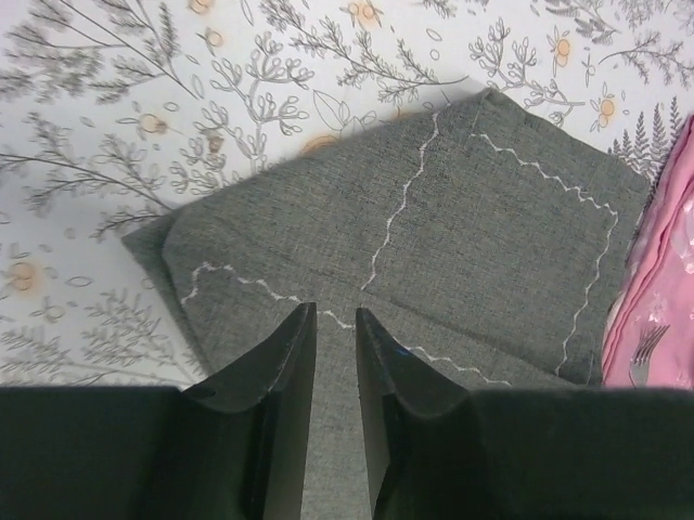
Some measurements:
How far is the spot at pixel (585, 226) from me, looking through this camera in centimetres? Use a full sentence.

Looking through the camera, the spot at pixel (585, 226) is about 30.8 cm away.

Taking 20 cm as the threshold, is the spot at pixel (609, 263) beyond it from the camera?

Yep

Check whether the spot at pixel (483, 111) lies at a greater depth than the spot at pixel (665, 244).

Nope

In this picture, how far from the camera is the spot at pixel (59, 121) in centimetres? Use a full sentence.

The camera is separated from the spot at pixel (59, 121) by 19.8 cm.

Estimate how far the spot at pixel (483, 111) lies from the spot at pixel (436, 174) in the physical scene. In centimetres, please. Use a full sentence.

The spot at pixel (483, 111) lies at a distance from the spot at pixel (436, 174) of about 6.1 cm.

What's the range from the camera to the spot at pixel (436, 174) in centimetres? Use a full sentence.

The estimated depth of the spot at pixel (436, 174) from the camera is 23.6 cm.

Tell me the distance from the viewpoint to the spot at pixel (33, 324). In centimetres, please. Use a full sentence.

Measured from the camera, the spot at pixel (33, 324) is 20.6 cm away.

